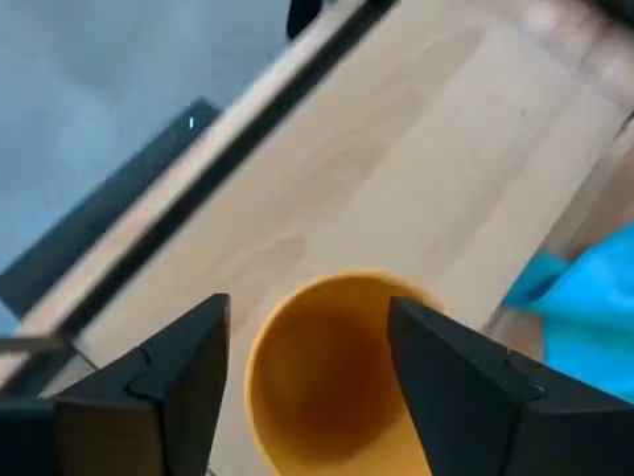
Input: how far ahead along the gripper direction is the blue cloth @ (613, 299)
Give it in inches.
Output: It's 7.6 inches.
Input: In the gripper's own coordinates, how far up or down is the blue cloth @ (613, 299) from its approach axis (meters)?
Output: It's 0.096 meters down in the gripper's frame.
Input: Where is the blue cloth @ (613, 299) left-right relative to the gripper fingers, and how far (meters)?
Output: For the blue cloth @ (613, 299): 0.246 meters right.
